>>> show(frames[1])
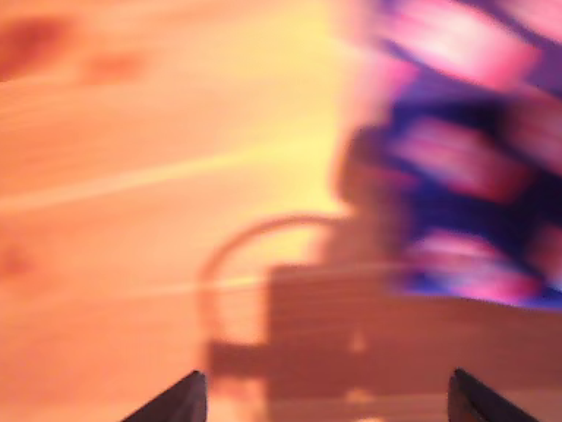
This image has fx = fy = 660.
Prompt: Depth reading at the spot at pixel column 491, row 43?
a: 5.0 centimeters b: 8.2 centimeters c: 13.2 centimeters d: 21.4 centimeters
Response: d

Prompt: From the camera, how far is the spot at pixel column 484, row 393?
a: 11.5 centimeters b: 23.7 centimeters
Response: a

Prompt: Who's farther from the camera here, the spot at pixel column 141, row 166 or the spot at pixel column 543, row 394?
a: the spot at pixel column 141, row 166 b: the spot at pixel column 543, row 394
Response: a

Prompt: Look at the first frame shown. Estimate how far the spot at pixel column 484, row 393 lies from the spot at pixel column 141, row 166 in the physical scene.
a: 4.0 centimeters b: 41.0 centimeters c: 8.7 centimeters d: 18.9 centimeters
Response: d

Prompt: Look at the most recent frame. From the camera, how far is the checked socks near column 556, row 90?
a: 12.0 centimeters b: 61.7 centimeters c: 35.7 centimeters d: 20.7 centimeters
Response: d

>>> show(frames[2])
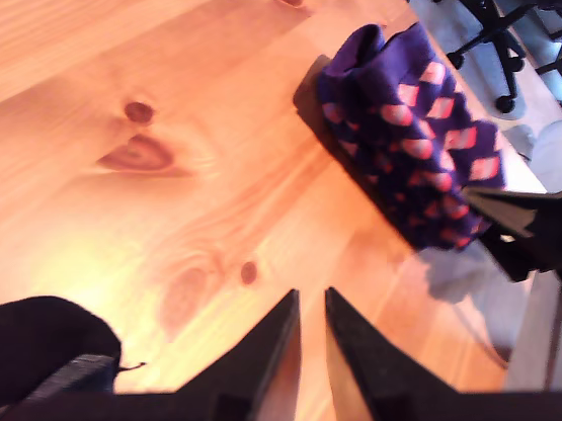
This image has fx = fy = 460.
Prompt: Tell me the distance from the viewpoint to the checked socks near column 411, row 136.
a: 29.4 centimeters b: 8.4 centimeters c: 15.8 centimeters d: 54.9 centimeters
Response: a

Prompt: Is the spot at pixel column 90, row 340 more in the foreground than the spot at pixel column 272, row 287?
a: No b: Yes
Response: b

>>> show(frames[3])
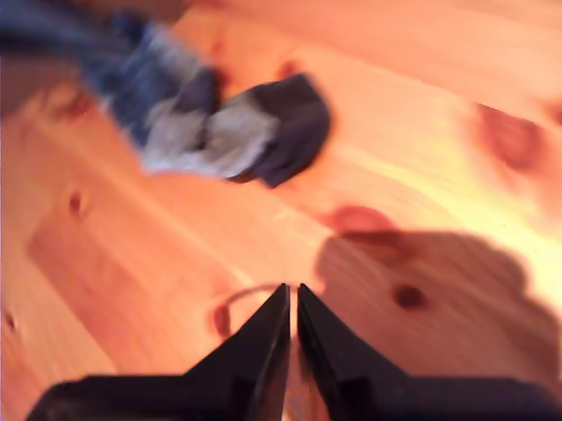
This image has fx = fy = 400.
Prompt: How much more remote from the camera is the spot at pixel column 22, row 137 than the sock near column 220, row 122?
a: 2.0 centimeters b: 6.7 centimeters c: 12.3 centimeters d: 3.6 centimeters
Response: c

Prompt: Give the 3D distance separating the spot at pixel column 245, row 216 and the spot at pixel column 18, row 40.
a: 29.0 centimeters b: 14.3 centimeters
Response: b

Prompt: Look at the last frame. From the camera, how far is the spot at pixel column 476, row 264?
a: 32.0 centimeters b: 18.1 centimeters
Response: b

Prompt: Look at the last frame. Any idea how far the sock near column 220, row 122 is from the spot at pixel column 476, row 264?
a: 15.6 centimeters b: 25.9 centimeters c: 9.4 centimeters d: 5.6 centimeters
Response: a

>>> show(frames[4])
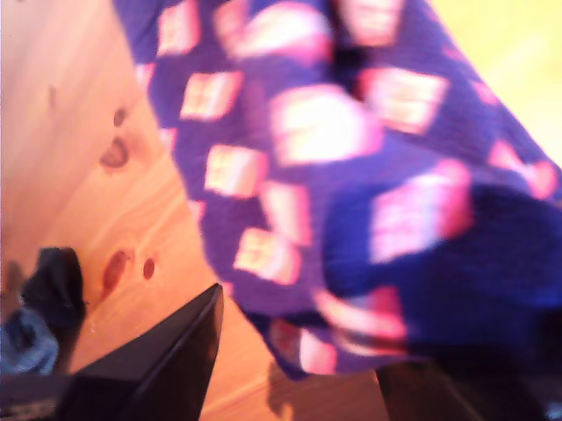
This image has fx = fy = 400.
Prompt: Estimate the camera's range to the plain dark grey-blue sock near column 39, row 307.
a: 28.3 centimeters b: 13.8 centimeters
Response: a

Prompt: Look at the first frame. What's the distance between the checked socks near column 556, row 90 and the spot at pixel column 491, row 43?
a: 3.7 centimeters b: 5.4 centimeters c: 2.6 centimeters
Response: c

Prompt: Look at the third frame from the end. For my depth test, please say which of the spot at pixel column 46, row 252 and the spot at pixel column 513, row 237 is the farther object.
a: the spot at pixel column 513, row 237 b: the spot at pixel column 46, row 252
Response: a

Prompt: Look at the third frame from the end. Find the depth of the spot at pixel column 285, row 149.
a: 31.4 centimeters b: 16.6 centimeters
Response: a

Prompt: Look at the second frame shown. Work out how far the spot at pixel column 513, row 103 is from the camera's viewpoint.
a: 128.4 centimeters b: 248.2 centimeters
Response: b

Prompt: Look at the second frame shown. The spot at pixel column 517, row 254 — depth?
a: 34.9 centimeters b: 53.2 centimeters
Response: a

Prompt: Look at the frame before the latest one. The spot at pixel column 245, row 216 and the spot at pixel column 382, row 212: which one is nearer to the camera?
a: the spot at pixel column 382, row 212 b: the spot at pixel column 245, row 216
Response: a

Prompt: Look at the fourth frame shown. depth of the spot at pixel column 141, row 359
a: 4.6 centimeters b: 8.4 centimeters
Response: b

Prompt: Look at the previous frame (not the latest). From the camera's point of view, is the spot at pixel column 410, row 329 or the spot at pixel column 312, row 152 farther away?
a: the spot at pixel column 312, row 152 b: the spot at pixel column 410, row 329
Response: a

